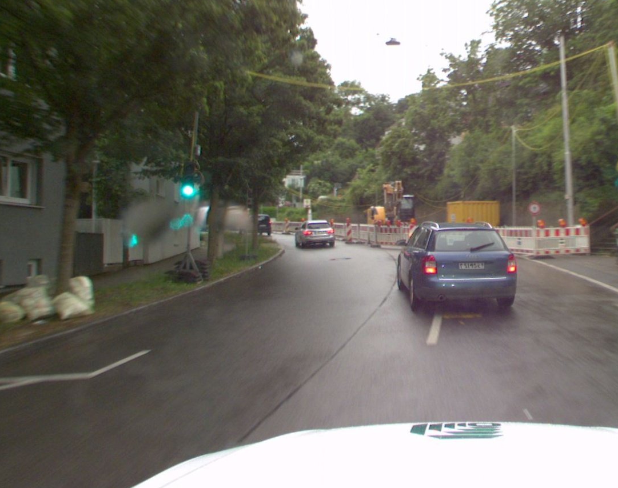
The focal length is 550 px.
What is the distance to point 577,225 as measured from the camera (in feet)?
63.1

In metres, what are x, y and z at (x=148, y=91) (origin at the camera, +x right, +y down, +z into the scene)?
(-2.82, -2.84, 11.28)

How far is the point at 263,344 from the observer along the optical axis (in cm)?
732

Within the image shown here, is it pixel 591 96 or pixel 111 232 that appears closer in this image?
pixel 111 232

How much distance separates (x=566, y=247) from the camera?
1799cm

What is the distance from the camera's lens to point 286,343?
734cm

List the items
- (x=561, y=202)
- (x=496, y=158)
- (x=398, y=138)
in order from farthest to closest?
(x=398, y=138)
(x=496, y=158)
(x=561, y=202)

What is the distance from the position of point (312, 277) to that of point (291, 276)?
29.6 inches

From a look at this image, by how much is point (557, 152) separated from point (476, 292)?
1575 cm

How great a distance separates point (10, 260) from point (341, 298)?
847cm

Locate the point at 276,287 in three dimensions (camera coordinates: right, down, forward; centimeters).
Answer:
(-63, 101, 1412)

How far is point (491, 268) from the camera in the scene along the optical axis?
7873 mm

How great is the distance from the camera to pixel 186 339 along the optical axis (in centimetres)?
844

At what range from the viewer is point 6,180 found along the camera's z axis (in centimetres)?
1542

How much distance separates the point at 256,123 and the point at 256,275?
14.6 ft

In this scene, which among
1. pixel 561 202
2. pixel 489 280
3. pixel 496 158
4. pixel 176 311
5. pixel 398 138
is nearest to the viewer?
pixel 489 280

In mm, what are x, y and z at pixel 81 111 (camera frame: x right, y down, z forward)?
(-3707, -2287, 10689)

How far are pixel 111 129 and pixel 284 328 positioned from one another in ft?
18.7

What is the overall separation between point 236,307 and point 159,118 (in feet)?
17.7

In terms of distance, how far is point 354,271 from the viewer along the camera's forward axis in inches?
644

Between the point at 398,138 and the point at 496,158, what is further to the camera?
the point at 398,138

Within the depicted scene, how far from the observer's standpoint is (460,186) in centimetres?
3856

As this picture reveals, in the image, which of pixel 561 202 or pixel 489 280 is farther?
pixel 561 202
